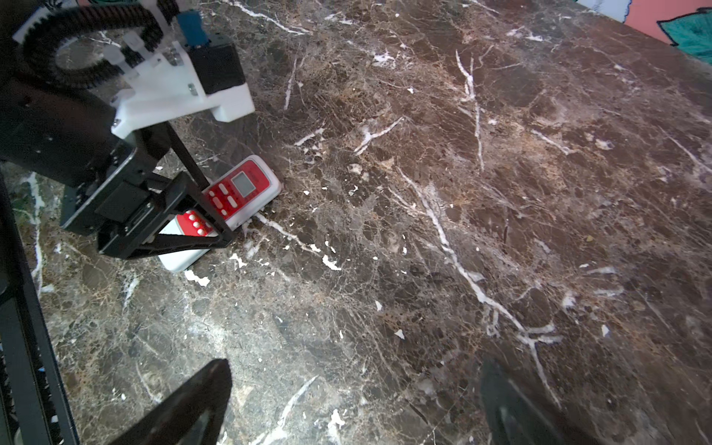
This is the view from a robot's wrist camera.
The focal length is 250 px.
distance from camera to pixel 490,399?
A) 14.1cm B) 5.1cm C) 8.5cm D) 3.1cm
C
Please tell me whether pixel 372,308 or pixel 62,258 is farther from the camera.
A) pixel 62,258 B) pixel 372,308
A
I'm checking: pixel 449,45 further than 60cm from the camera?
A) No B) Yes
A
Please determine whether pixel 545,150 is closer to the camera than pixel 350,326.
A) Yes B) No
B
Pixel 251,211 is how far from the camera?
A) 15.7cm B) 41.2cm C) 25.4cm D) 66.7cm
C
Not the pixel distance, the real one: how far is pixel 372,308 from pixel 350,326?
2.4cm
